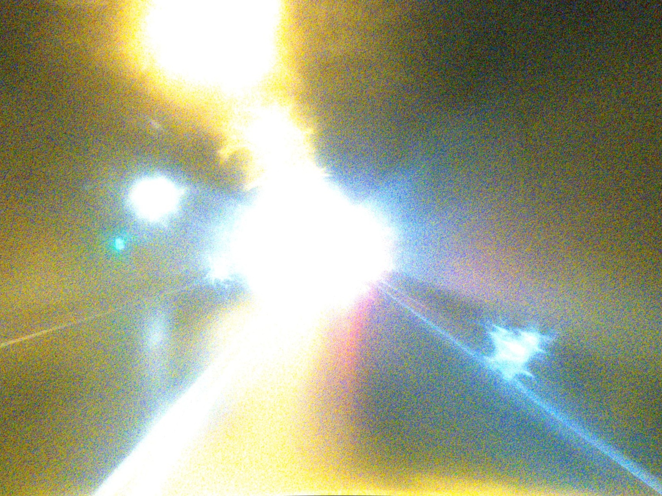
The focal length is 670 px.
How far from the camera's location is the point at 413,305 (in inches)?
645

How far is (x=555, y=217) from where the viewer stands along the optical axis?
1132 centimetres

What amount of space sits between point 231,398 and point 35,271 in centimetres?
989

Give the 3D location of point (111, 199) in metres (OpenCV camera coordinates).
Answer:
(-6.81, -1.45, 20.82)

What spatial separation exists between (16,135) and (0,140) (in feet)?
2.41

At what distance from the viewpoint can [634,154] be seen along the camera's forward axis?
27.4ft

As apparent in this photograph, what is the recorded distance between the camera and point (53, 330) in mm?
11768

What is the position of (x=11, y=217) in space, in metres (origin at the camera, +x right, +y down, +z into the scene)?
(-6.70, -0.61, 14.08)

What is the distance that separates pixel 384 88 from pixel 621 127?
8.26 meters

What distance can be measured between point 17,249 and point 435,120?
11212mm

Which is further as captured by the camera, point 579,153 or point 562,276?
point 562,276

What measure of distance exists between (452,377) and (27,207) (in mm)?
11118

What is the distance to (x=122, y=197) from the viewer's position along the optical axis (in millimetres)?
21590

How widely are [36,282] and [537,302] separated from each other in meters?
10.8

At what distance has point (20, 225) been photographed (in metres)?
14.5

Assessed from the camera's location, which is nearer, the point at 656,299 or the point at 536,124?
the point at 656,299

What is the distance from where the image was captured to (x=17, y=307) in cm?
1361

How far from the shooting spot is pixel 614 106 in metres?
8.91

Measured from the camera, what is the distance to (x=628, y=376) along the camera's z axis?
6759 mm

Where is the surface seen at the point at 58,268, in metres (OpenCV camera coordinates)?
(-6.70, 0.48, 16.52)

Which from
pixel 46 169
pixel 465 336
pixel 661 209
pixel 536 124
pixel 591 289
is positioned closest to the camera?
pixel 661 209

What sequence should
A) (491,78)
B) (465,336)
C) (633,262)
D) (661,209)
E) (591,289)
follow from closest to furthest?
(661,209) < (633,262) < (591,289) < (465,336) < (491,78)

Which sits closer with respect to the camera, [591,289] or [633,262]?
[633,262]
